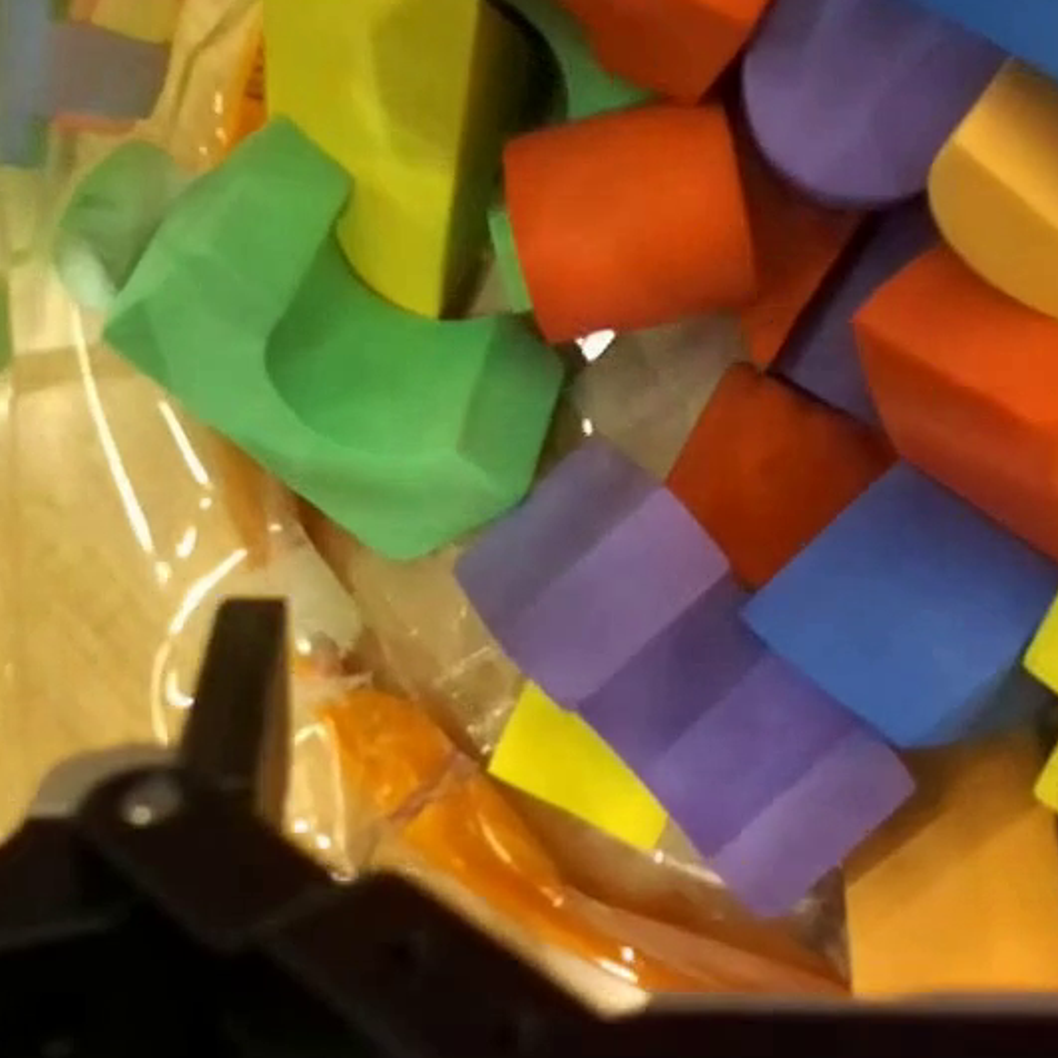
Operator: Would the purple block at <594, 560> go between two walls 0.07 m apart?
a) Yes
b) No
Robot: a
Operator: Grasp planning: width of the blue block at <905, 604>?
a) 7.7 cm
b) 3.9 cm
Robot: b
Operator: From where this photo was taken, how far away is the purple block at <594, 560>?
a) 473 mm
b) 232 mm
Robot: b
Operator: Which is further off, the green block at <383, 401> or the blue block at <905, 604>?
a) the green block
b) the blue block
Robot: a
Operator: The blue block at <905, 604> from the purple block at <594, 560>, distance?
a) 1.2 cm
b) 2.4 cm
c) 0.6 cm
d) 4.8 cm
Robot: d
